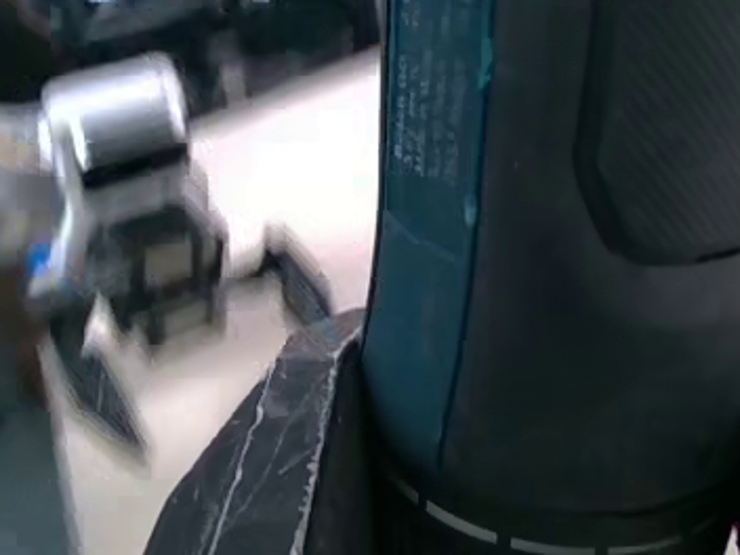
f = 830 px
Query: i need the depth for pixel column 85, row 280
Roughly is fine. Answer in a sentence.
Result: From the viewpoint of this photo, pixel column 85, row 280 is 35 centimetres away.
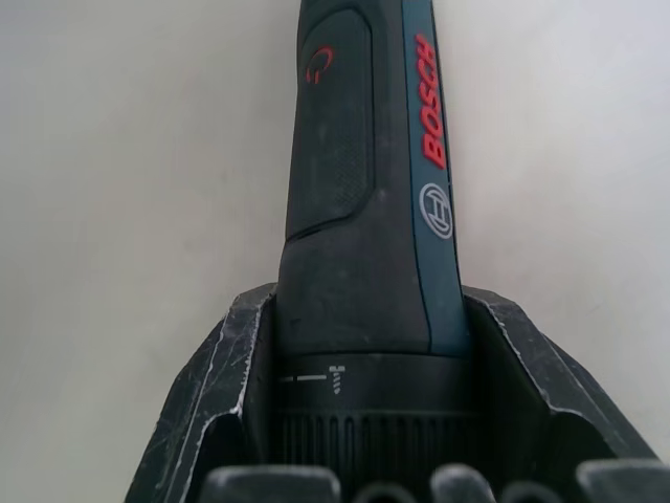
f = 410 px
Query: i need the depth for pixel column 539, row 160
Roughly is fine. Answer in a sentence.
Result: From the viewpoint of this photo, pixel column 539, row 160 is 12 centimetres away.
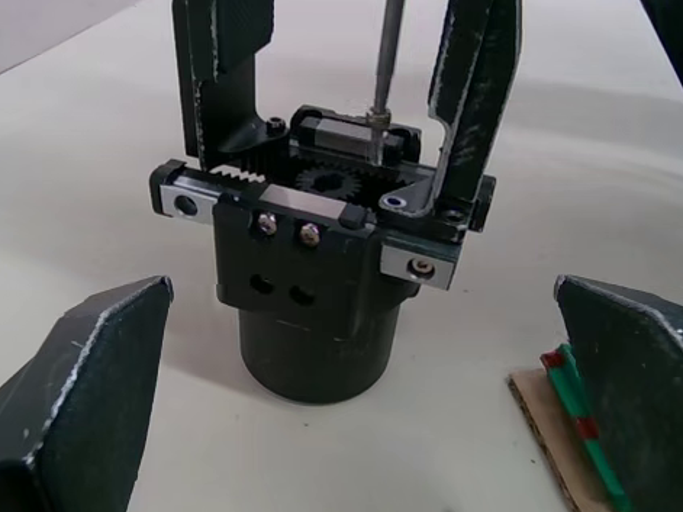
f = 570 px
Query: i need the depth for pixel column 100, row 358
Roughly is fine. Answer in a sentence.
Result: From the viewpoint of this photo, pixel column 100, row 358 is 7 centimetres away.
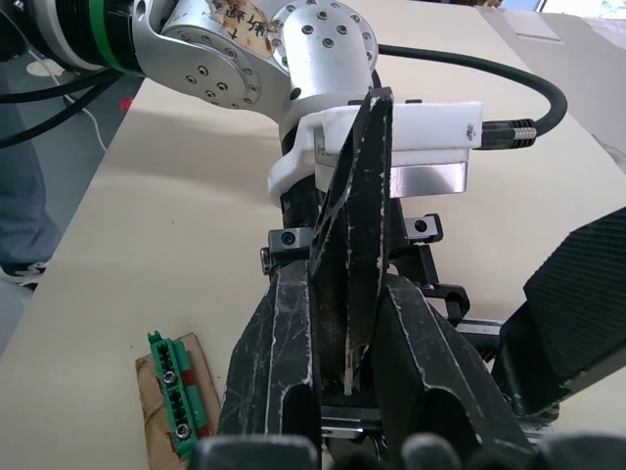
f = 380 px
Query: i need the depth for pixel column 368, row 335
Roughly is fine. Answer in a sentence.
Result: From the viewpoint of this photo, pixel column 368, row 335 is 8 centimetres away.
